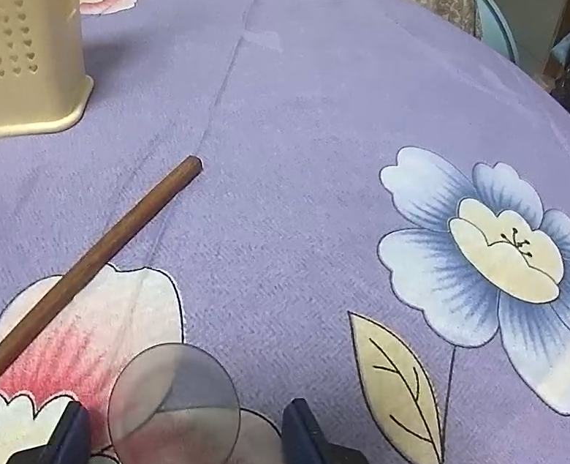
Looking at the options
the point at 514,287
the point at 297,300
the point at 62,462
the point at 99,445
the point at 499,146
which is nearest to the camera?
the point at 62,462

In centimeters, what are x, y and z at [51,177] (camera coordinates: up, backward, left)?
(2.7, -18.1, 10.3)

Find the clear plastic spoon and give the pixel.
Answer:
(172, 416)

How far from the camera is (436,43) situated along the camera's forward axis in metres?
0.368

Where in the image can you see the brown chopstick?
(37, 328)

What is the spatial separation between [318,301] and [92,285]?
79 millimetres

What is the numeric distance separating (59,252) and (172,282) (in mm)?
46

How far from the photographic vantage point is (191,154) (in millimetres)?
203

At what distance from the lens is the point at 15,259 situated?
0.483ft

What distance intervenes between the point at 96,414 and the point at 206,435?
3.3cm

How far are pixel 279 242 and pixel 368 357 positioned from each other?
0.183 feet

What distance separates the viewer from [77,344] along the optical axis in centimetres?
12.8

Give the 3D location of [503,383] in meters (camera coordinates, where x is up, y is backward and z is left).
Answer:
(-0.050, -0.143, -0.082)

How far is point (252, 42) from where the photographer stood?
305mm

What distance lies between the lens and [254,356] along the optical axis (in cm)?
13.6

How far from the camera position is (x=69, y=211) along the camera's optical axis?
16.8 cm

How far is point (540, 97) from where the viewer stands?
34.1 centimetres

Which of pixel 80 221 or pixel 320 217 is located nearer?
pixel 80 221

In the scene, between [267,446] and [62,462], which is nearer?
[62,462]
